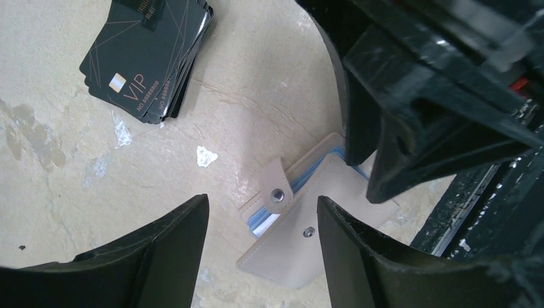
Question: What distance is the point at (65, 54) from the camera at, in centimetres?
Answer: 21.1 cm

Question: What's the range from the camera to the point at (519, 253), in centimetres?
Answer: 21.2 cm

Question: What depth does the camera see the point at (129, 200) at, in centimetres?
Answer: 23.1 cm

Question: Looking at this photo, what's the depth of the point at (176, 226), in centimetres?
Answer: 9.8 cm

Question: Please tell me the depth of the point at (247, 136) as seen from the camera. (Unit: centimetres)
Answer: 21.3 cm

